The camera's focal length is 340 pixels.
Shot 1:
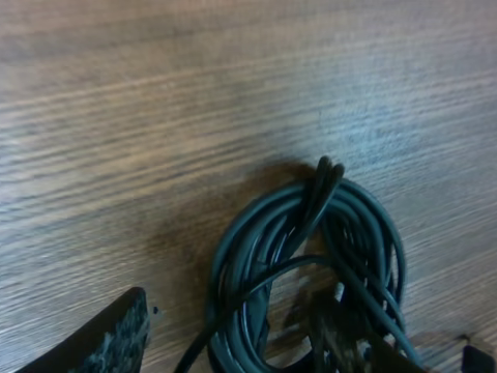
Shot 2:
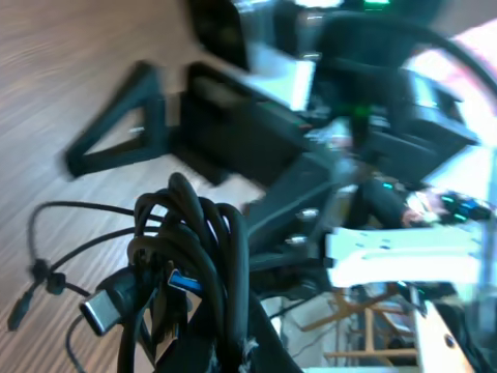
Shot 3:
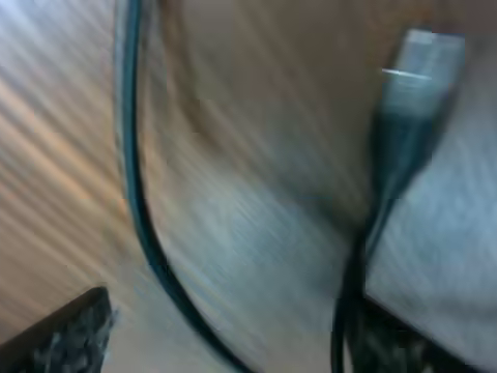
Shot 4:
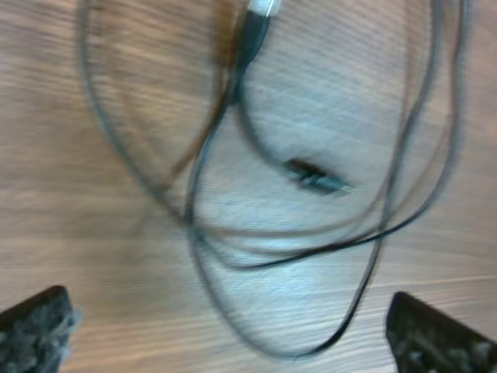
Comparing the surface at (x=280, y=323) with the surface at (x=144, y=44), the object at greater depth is the surface at (x=280, y=323).
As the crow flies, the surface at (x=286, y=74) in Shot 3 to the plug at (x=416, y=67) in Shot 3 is 22 millimetres.
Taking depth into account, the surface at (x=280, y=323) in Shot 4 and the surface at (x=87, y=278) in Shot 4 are 129 millimetres apart.
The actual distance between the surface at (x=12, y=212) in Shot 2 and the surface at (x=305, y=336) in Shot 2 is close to 2219 millimetres.
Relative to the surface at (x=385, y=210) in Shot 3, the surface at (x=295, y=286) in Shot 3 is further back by 25 millimetres.
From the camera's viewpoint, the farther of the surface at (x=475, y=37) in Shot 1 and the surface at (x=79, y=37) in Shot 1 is the surface at (x=475, y=37) in Shot 1.
